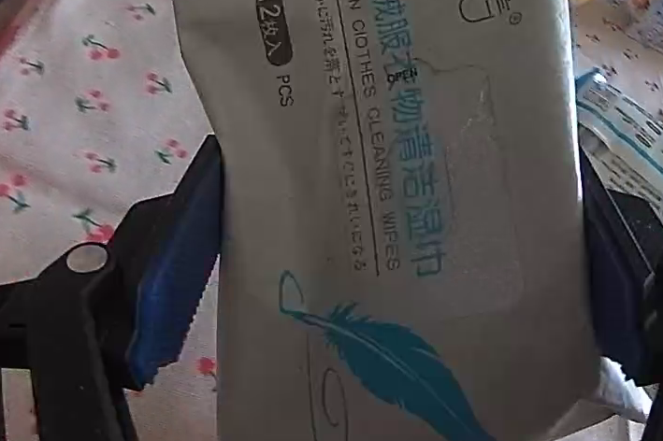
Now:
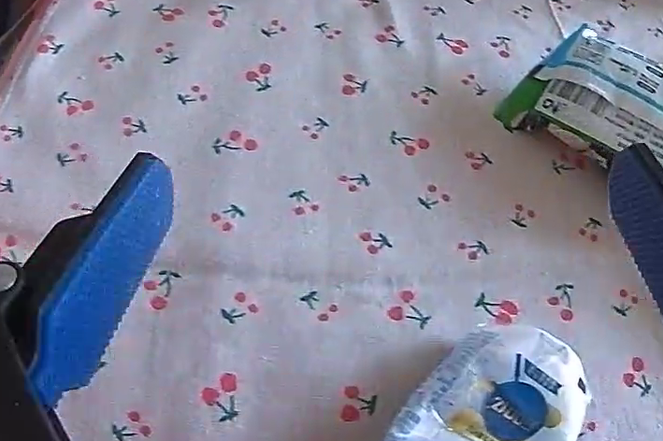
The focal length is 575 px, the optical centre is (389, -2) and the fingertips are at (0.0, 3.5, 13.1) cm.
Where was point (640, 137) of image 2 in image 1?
[629, 186]
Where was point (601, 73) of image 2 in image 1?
[605, 119]
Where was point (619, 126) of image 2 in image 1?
[613, 172]
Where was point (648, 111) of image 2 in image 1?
[641, 164]
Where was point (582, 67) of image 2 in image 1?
[588, 110]
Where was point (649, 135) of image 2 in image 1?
[638, 185]
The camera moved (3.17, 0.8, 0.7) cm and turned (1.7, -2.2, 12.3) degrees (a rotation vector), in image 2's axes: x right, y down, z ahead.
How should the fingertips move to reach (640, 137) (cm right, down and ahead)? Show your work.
In image 1: (629, 186)
Lens distortion: too large to triangulate
Estimated depth: about 24.6 cm
Right of the camera: about 11.8 cm
Down from the camera: about 6.6 cm
From the fingertips = (right, down, depth) - fingertips = (11.8, 6.6, 24.6) - (0.0, 3.5, 13.1) = (11.8, 3.1, 11.5) cm
Between the fingers? no
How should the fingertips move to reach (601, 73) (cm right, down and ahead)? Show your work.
In image 1: (605, 119)
Lens distortion: too large to triangulate
Estimated depth: about 26.9 cm
Right of the camera: about 10.5 cm
Down from the camera: about 3.7 cm
From the fingertips = (right, down, depth) - fingertips = (10.5, 3.7, 26.9) - (0.0, 3.5, 13.1) = (10.5, 0.2, 13.8) cm
Between the fingers? no
